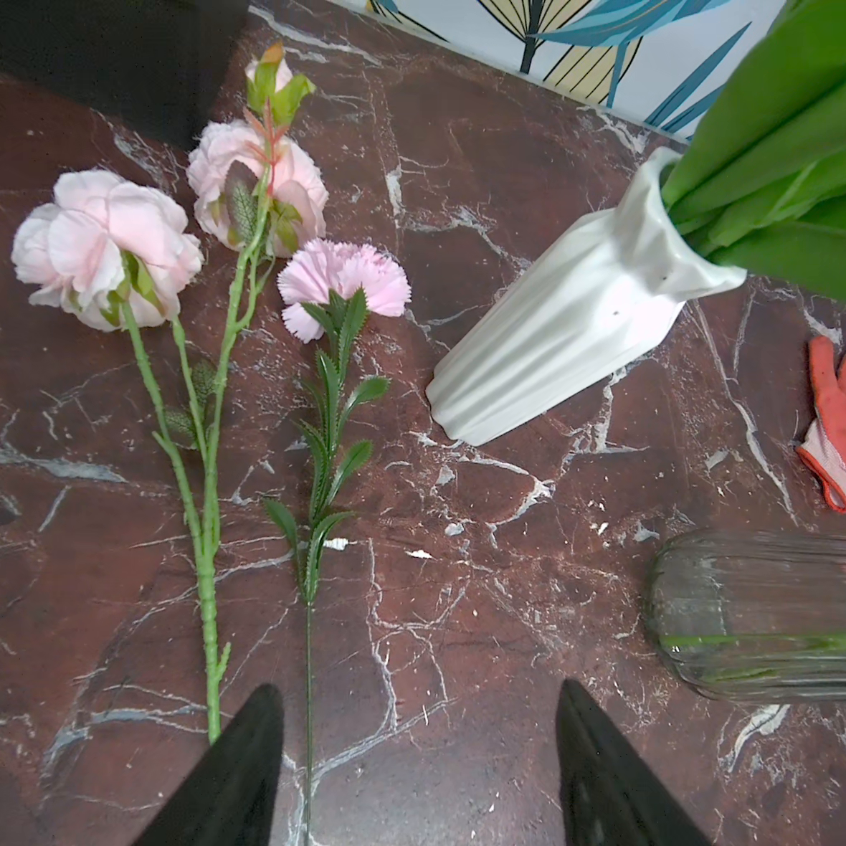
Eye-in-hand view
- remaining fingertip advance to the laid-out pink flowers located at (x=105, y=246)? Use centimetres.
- 16.6 cm from the fingertips.
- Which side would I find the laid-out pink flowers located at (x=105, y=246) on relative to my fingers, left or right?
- For the laid-out pink flowers located at (x=105, y=246), it's left.
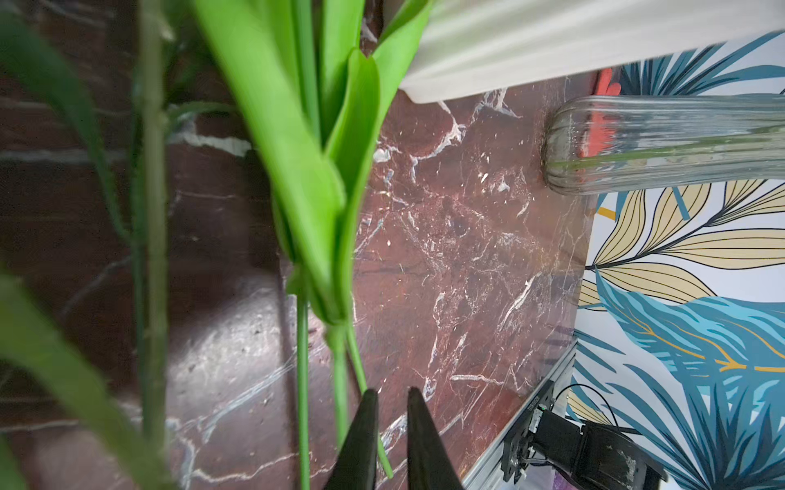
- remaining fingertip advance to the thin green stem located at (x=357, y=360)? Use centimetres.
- 5.3 cm from the fingertips.
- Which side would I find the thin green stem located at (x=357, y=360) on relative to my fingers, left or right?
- For the thin green stem located at (x=357, y=360), it's left.
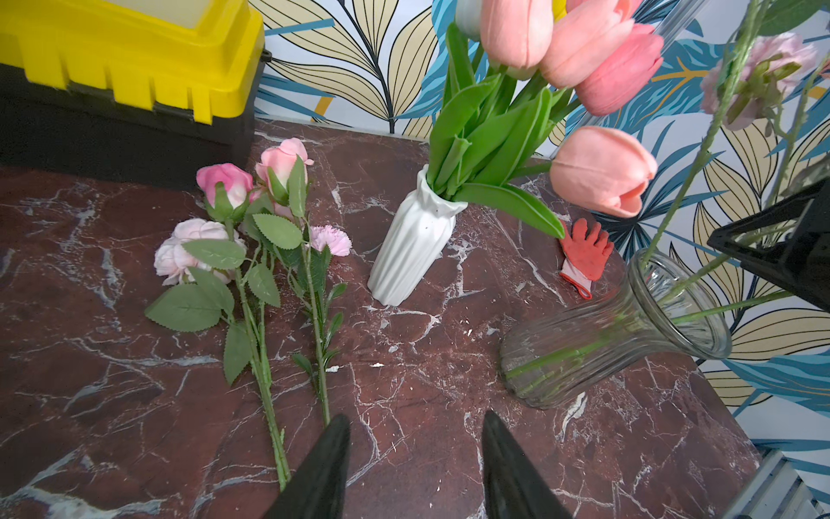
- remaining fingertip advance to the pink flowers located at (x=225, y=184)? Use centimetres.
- 23.6 cm from the fingertips.
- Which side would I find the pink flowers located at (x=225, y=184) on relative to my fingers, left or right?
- For the pink flowers located at (x=225, y=184), it's left.
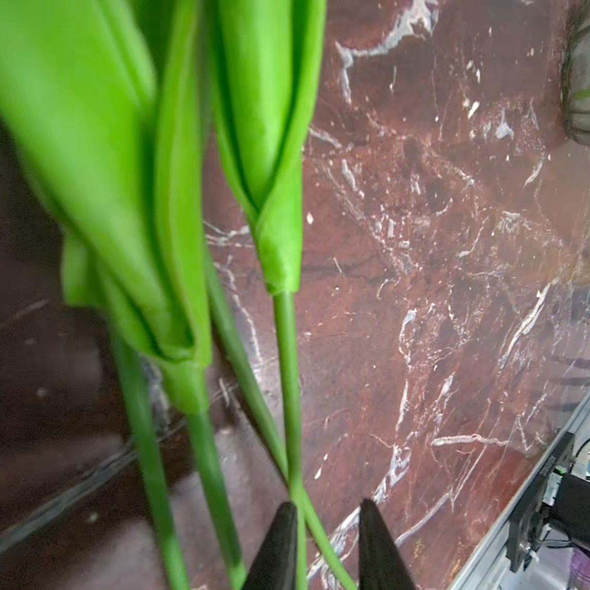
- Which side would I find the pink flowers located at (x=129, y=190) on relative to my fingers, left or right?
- For the pink flowers located at (x=129, y=190), it's left.
